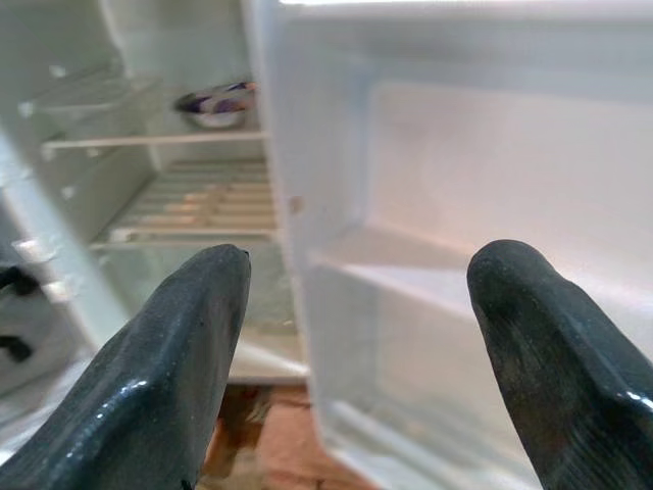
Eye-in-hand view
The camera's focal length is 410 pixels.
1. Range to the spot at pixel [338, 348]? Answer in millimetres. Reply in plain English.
416 mm.
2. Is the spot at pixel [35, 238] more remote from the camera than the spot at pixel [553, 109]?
Yes.
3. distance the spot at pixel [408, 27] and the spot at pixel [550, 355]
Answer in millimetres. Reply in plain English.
It's about 209 mm.
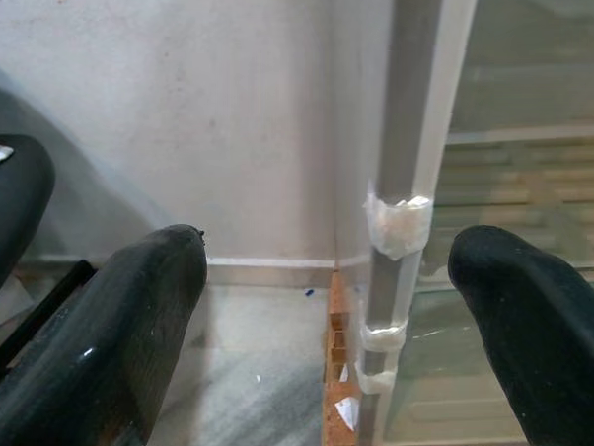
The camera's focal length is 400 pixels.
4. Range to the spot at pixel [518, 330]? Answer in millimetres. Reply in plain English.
74 mm.
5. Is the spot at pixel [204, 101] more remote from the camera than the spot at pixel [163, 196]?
No.
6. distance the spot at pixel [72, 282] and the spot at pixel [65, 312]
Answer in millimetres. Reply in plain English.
It's about 1012 mm.
